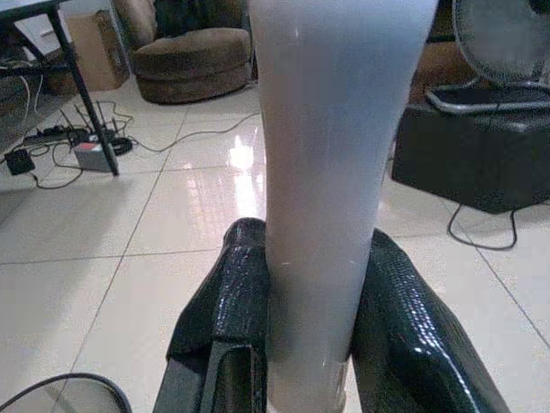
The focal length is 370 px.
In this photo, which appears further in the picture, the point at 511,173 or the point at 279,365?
the point at 511,173

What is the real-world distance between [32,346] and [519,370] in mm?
1059

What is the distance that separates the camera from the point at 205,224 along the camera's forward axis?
1.15m

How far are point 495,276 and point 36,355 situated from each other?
1.11 meters

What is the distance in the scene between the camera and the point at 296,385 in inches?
3.26

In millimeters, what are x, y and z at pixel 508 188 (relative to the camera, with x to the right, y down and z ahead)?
(670, -50, 1042)

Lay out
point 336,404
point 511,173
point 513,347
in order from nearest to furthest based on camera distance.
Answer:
point 336,404, point 513,347, point 511,173

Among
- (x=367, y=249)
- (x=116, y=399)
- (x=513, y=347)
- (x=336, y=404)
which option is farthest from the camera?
(x=513, y=347)

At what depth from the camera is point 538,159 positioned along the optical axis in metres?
1.01

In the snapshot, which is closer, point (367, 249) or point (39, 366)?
point (367, 249)

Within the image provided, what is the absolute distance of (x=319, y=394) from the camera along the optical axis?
0.279 ft

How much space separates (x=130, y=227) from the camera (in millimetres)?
1171

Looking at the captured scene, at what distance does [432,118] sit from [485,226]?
1.151 ft

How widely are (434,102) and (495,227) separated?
401 millimetres

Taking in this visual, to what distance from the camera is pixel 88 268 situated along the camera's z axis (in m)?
1.03

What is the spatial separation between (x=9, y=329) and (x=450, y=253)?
44.59 inches

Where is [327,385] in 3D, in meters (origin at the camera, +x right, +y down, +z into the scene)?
(0.012, 0.041, 0.084)

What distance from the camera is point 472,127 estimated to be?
3.317ft

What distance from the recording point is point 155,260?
3.402 ft

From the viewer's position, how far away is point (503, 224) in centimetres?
105.1

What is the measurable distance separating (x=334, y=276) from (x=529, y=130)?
1118mm

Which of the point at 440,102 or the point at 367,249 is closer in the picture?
the point at 367,249

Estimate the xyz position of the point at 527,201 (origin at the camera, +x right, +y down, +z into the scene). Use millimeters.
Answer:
(760, -15, 1093)
